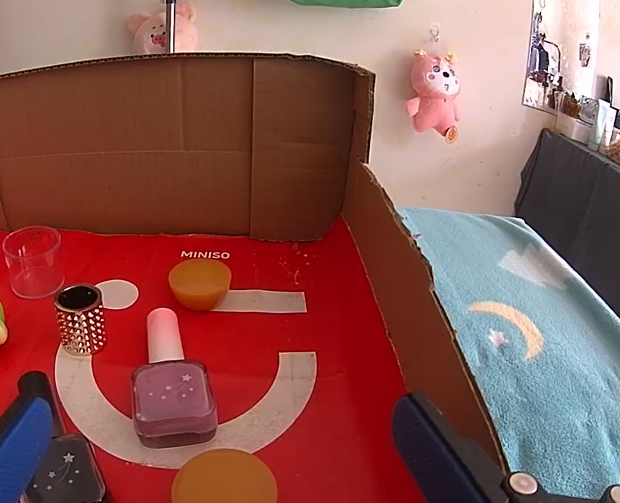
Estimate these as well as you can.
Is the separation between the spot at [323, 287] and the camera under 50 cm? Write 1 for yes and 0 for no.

1

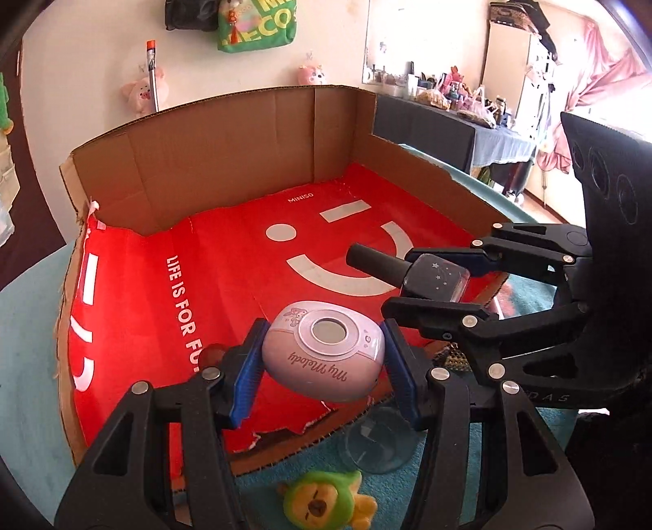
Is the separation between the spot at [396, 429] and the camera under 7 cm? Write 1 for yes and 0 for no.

0

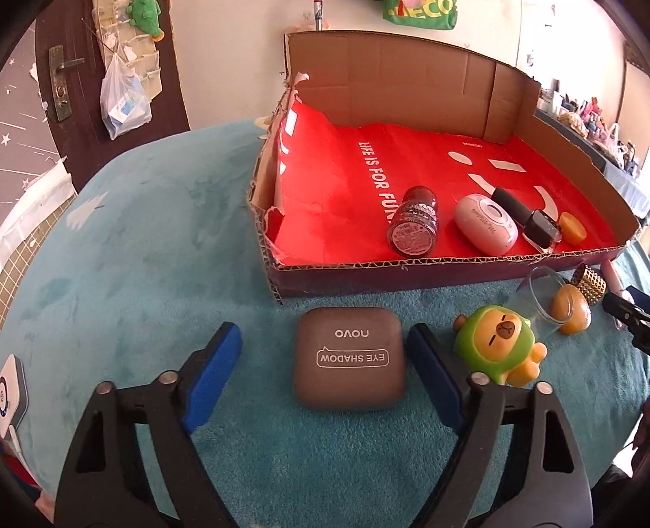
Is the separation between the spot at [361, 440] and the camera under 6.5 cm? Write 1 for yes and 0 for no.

0

